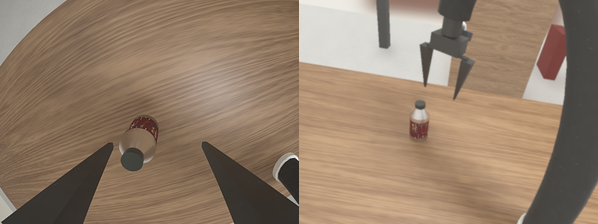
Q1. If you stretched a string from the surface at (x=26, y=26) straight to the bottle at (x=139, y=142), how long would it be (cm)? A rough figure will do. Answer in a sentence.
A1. From the surface at (x=26, y=26) to the bottle at (x=139, y=142) it is 188 centimetres.

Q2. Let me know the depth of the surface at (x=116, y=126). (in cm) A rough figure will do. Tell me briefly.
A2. The surface at (x=116, y=126) is at a depth of 32 centimetres.

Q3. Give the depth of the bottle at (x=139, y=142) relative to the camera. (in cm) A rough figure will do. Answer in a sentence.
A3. Along the camera's viewing axis, the bottle at (x=139, y=142) is 21 centimetres out.

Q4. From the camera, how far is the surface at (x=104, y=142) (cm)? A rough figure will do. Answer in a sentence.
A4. The estimated depth of the surface at (x=104, y=142) from the camera is 34 centimetres.

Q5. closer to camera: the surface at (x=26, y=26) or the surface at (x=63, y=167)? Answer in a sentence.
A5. Comparing the surface at (x=26, y=26) and the surface at (x=63, y=167), the smaller distance from the camera belongs to the surface at (x=63, y=167).

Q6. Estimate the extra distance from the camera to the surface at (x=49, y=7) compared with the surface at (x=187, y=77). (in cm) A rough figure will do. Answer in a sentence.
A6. From the camera, the surface at (x=49, y=7) is more distant than the surface at (x=187, y=77) by 78 centimetres.

